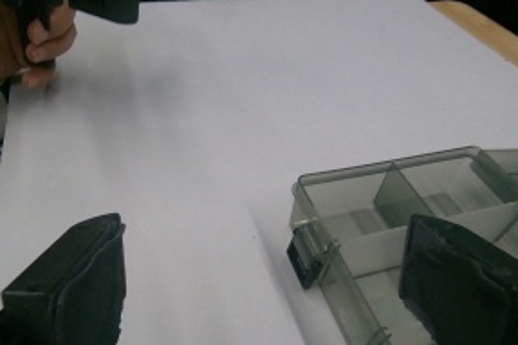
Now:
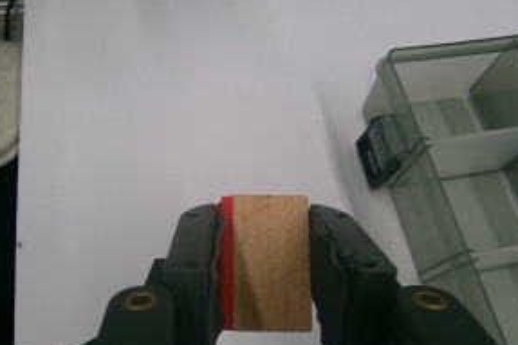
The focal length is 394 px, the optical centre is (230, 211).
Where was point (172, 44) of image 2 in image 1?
[127, 183]
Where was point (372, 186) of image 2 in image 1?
[305, 287]
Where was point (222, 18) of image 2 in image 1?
[169, 161]
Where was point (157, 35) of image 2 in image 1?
[115, 177]
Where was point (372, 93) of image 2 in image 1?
[293, 210]
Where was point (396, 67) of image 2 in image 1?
[306, 189]
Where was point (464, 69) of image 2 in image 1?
[363, 186]
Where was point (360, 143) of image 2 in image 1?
[289, 251]
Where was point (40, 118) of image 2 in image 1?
[7, 251]
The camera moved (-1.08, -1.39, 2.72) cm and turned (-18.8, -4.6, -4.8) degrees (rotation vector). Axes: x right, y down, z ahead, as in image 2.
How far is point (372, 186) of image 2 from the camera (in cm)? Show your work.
In image 1: (305, 287)
Lens distortion: small
With the camera's turn undone = (305, 287) rotated by (18.8, 4.6, 4.8) degrees = (336, 164)
Disparity in x = 336 - 372 = -36 px
Pixels from centre = 336 - 230 = 106 px
Depth = (focal length × move right - pixels from centre × move ahead) / disparity = (394 × (-1.08) - 106 × 2.72) / (-36) = (-425.52 - 288.32) / (-36) = -713.84 / (-36) = 19.8 cm
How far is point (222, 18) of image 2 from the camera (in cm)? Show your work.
In image 1: (169, 161)
Lens distortion: small
With the camera's turn undone = (169, 161) rotated by (18.8, 4.6, 4.8) degrees = (207, 16)
Disparity in x = 207 - 222 = -15 px
Pixels from centre = 207 - 230 = -23 px
Depth = (focal length × move right - pixels from centre × move ahead) / disparity = (394 × (-1.08) - (-23) × 2.72) / (-15) = (-425.52 - (-62.56)) / (-15) = -362.96 / (-15) = 24.2 cm
